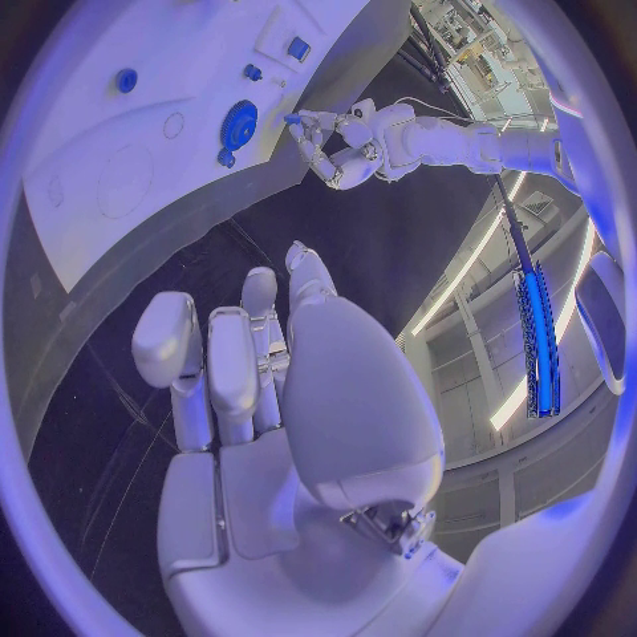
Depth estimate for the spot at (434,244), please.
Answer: 110.1 centimeters
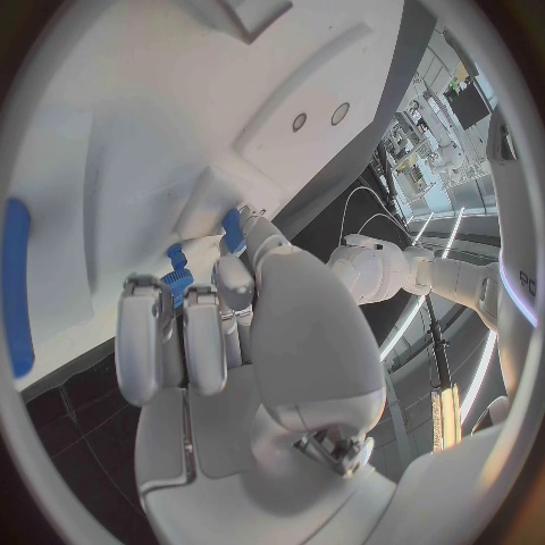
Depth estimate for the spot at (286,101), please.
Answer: 6.4 centimeters
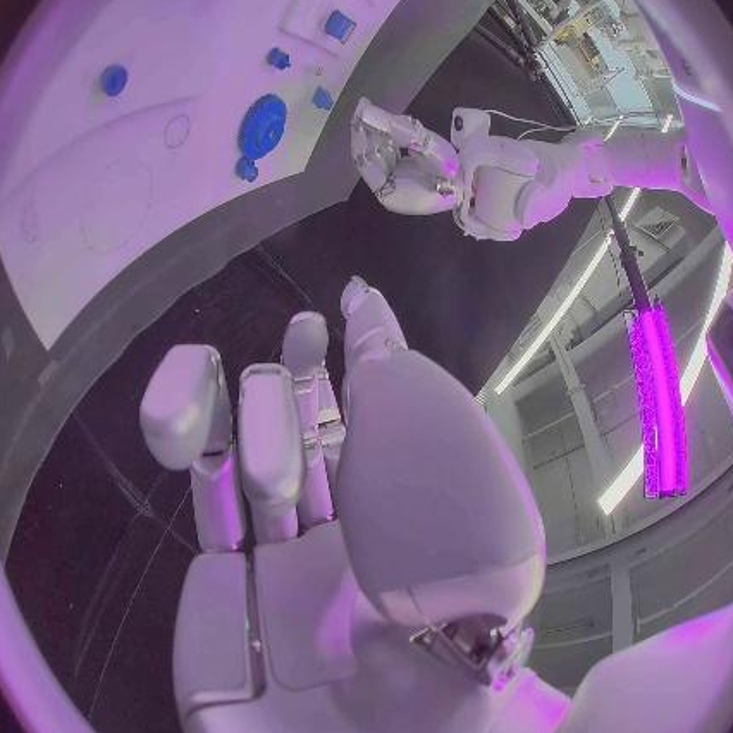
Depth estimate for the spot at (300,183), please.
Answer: 37.6 centimeters
